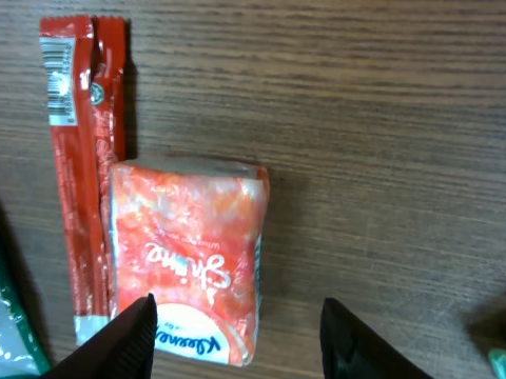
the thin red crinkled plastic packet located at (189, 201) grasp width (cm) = 5.4
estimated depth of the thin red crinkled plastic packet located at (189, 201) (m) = 0.113
